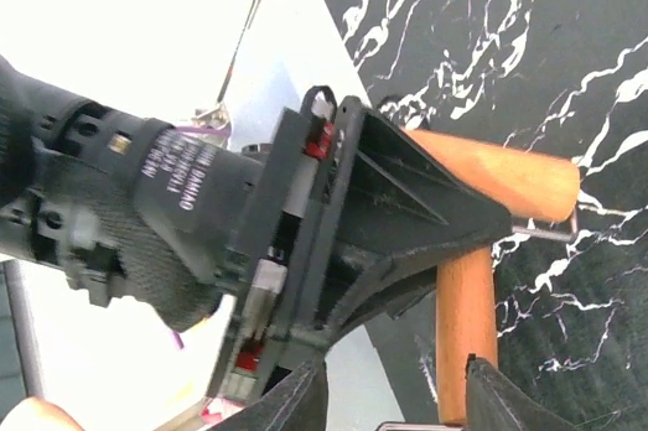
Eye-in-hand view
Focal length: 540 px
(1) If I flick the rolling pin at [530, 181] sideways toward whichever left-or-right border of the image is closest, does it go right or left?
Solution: right
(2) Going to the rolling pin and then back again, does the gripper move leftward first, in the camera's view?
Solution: no
